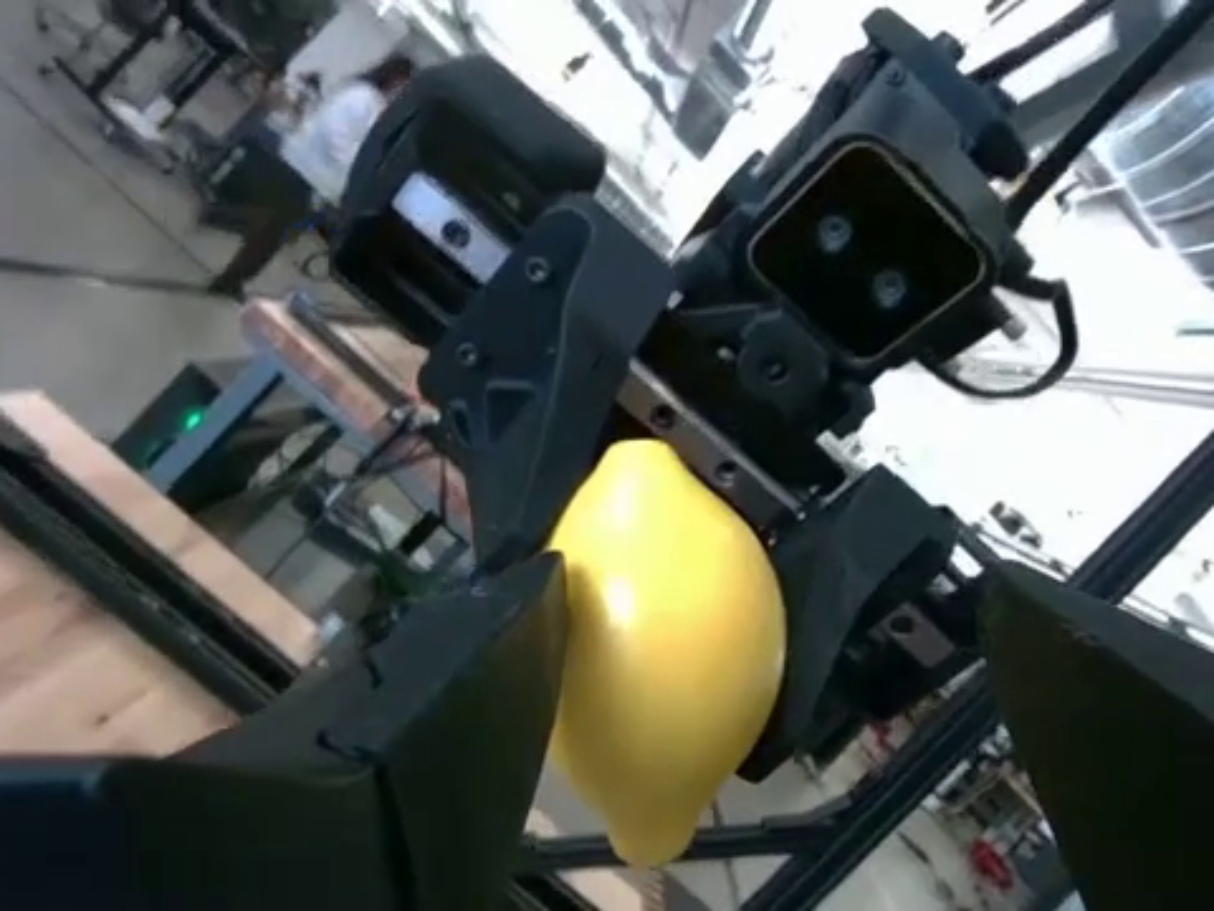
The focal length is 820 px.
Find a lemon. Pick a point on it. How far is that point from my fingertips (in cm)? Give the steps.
Where the fingertips would meet: at (774, 606), depth ≈ 11.0 cm
Lemon: at (668, 644), depth ≈ 11.4 cm
Forward = object depth - fingertip depth = 11.4 - 11.0 = 0.4 cm
Right of the fingertips ≈ -1.4 cm
Down from the fingertips ≈ 0.6 cm
Distance = √(forward² + right² + down²) = √(0.4² + (-1.4)² + 0.6²) = 1.6 cm
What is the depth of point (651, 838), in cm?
11.7
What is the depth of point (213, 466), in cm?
176.1
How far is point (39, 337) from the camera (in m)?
2.546
